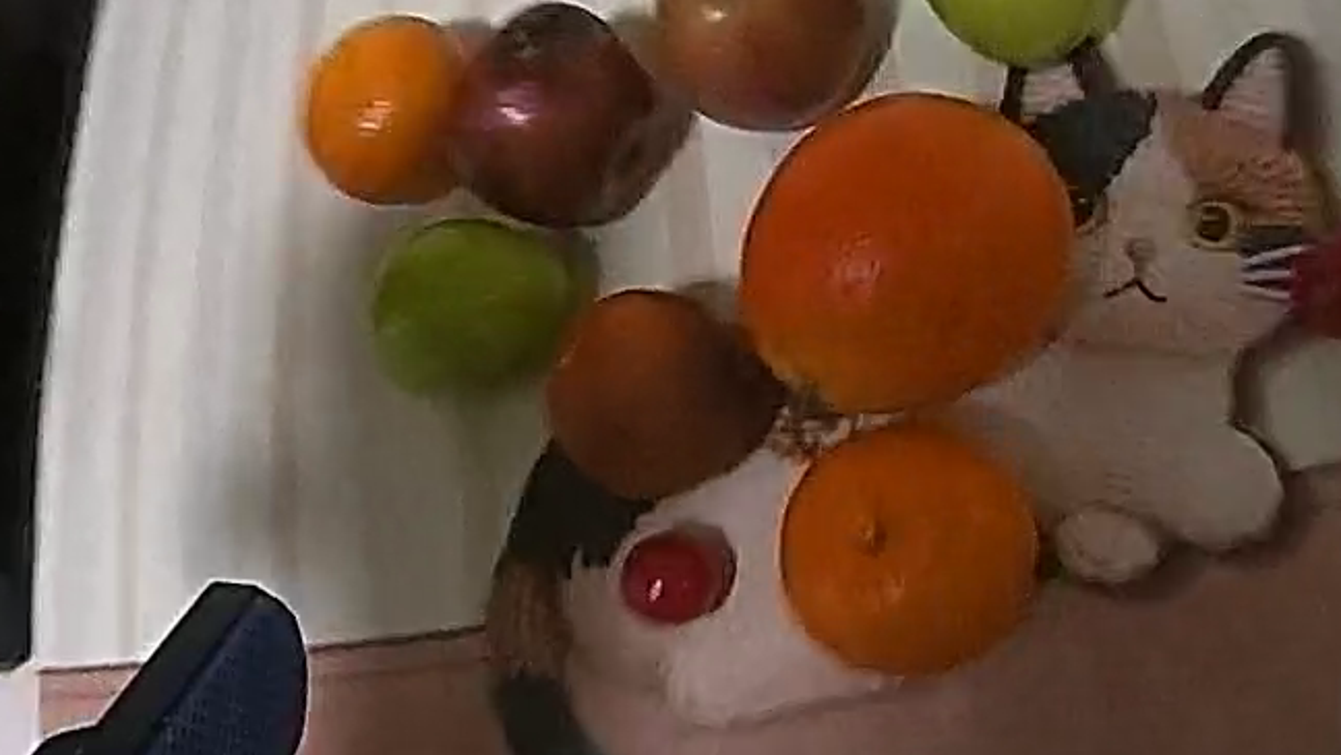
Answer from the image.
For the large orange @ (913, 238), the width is 80 mm.
